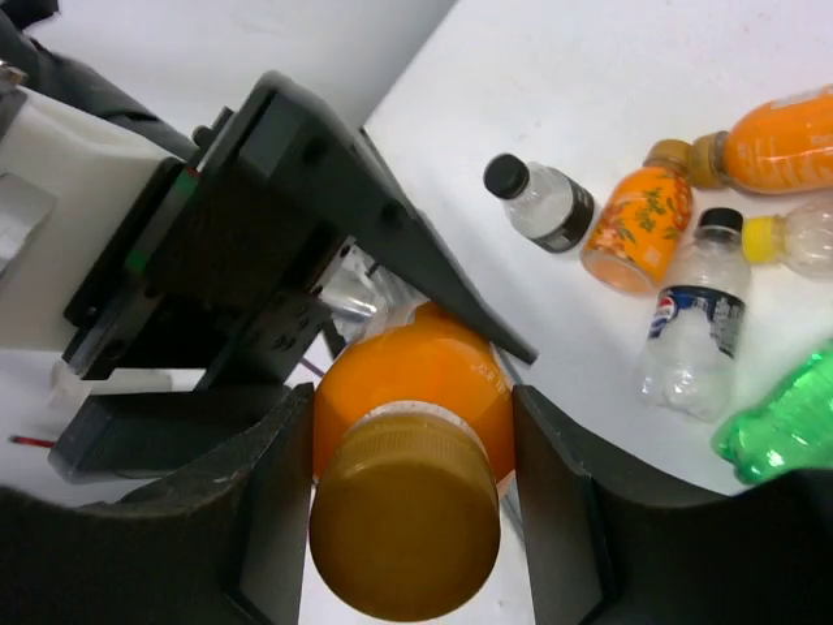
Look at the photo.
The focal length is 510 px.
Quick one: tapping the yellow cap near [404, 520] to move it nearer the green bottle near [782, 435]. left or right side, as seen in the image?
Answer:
left
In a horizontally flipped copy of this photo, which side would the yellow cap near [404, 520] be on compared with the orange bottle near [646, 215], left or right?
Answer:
right
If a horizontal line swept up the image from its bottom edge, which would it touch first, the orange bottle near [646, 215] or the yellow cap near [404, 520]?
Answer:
the yellow cap
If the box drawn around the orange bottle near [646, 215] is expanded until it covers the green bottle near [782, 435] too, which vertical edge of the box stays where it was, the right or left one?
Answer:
left
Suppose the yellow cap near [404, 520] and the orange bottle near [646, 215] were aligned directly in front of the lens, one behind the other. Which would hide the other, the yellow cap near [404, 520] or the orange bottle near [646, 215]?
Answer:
the yellow cap
